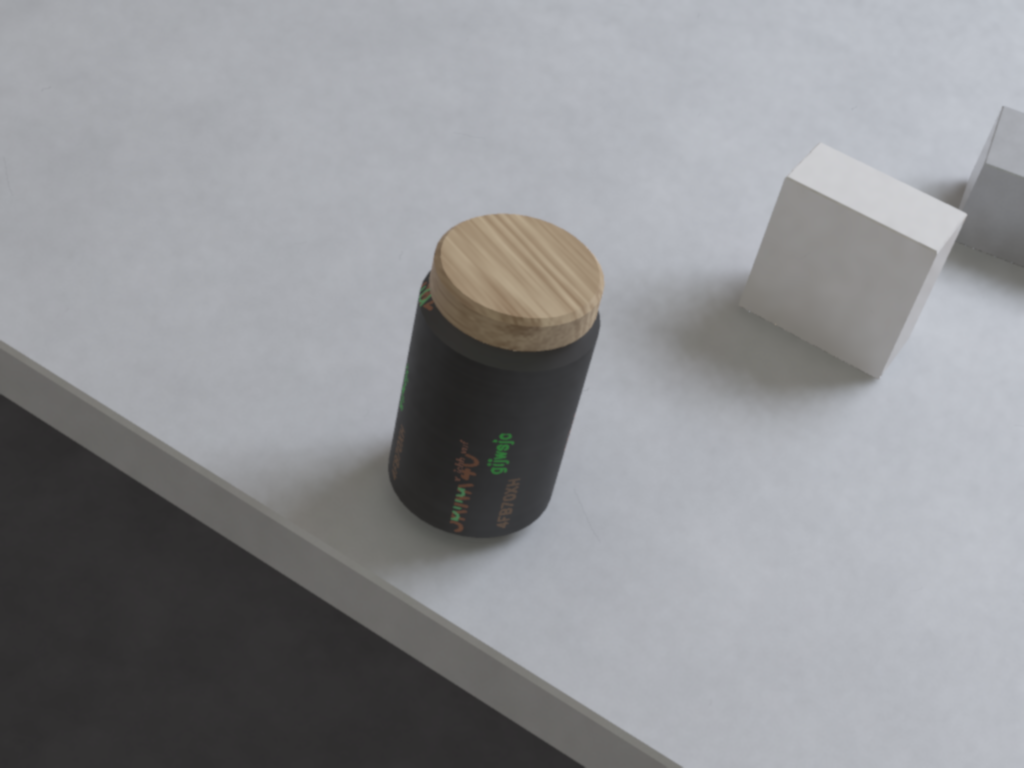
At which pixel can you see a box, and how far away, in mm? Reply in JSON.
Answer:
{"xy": [849, 258], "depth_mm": 686}

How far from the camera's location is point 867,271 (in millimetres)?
685

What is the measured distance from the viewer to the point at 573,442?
0.648 metres

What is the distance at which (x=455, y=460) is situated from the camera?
22.36 inches

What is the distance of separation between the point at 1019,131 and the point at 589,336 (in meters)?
0.352

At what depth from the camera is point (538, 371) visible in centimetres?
53.8

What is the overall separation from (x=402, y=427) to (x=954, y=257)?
34.2cm

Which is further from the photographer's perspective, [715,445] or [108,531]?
[108,531]

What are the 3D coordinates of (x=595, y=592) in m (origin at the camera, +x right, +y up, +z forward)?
(0.031, -0.077, 0.593)

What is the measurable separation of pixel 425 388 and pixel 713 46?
1.367 ft

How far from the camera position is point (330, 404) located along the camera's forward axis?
0.639 metres

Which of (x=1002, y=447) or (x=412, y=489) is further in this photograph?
(x=1002, y=447)

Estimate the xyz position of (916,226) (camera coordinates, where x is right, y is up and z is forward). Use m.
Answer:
(0.171, 0.066, 0.673)

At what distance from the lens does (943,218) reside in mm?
681

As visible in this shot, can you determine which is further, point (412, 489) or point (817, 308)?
point (817, 308)

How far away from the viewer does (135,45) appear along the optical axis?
0.797m

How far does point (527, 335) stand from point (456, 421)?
0.155 feet

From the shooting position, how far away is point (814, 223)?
0.687m
